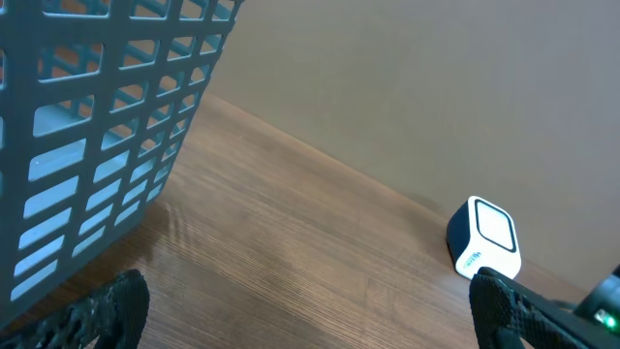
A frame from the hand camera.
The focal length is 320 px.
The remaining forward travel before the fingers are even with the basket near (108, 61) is 6.5 cm.
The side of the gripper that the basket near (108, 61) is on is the left.
